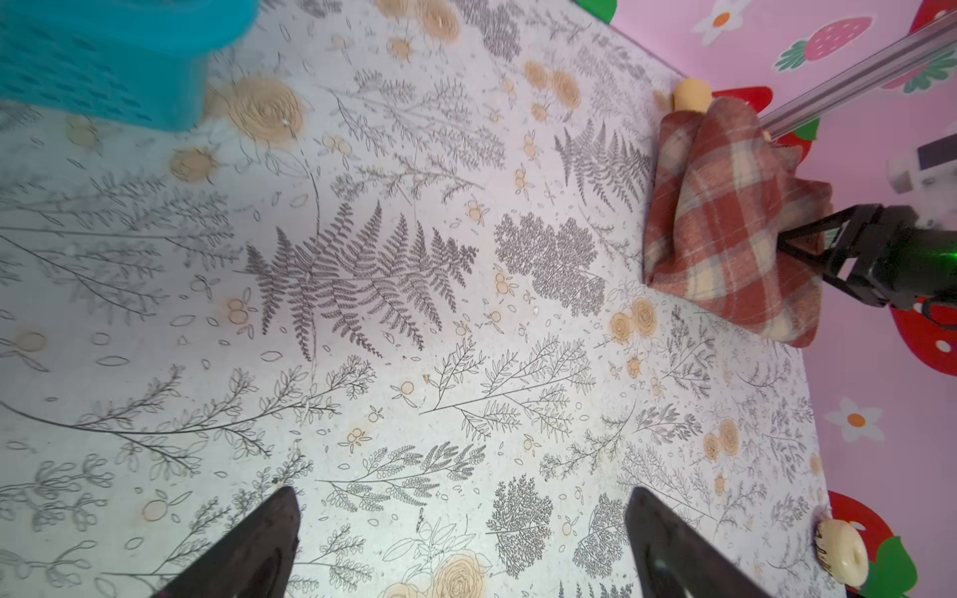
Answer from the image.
Measure the gap from the fingertips to the teal basket at <111, 59>. (Unit: centimeters)
Approx. 19.3 centimeters.
Teleop check: in the wrist view, should I jog up or down to line up with the plaid cloth at <732, 196>, and how far? (Unit: centimeters)
Up: 3.4 centimeters.
The plaid cloth at <732, 196>: how far in front of the fingers, along the direction the hand points? (Unit: centimeters)
Approx. 30.0 centimeters.
